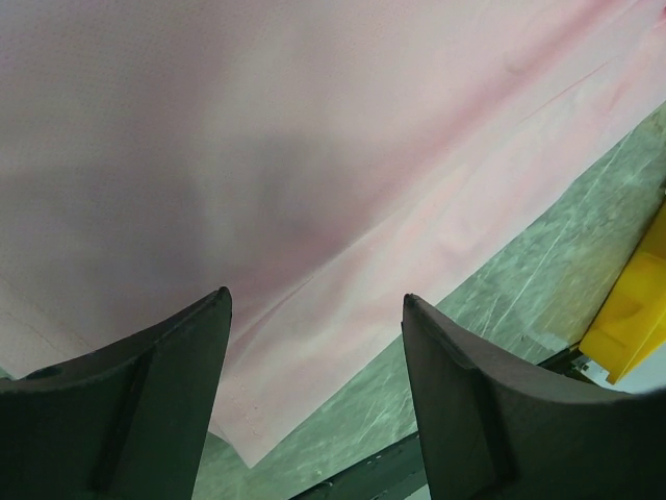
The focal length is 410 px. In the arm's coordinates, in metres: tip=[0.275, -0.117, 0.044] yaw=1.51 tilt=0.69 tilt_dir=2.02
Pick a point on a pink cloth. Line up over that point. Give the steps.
Pink cloth: at (313, 156)
Going straight down, the gripper lands at: (270, 257)
Gap right in the picture ≈ 0.022 m
Gap up in the picture ≈ 0.039 m
Picture right, in the arm's axes = (cos(yaw), sin(yaw)) = (cos(1.51), sin(1.51)) = (0.061, 0.998)
Picture up, in the arm's axes = (-sin(yaw), cos(yaw)) = (-0.998, 0.061)
Move = gap right × picture right + gap up × picture up = 0.022 × (0.061, 0.998) + 0.039 × (-0.998, 0.061) = (-0.038, 0.024) m
Goal = tip + move = (0.275, -0.117) + (-0.038, 0.024) = (0.237, -0.093) m
Length of the move = √((-0.038)² + 0.024²) = 0.045 m
Lined up before the move (within 0.02 m)? 0.045 ≥ 0.02, so no
